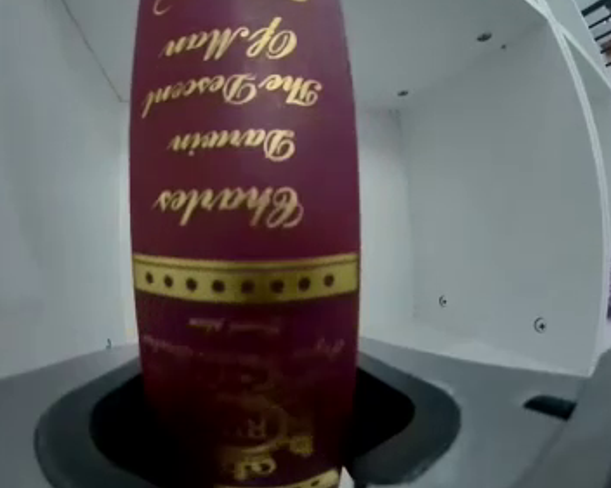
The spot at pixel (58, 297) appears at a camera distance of 5 inches.
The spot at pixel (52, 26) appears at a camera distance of 3 inches.
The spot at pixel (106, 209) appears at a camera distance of 8 inches.
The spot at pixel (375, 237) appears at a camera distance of 14 inches.
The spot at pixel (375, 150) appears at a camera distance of 14 inches.
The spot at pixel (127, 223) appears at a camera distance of 10 inches.
